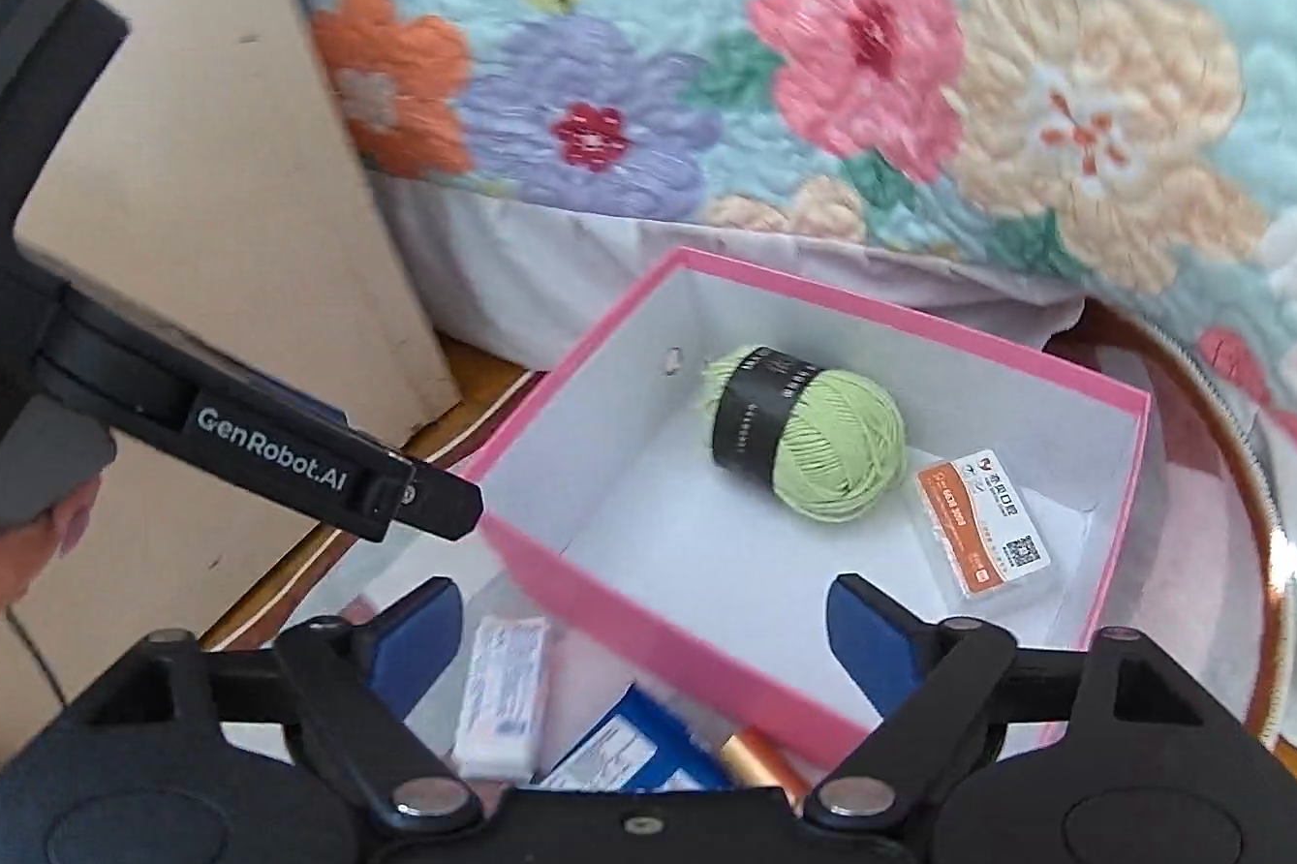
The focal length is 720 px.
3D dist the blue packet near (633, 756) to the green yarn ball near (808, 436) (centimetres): 18.6
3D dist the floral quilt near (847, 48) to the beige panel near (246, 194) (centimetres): 34.9
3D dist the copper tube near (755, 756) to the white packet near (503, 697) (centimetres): 13.4
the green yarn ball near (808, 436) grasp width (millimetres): 76
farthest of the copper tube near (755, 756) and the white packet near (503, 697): white packet
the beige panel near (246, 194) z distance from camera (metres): 0.360
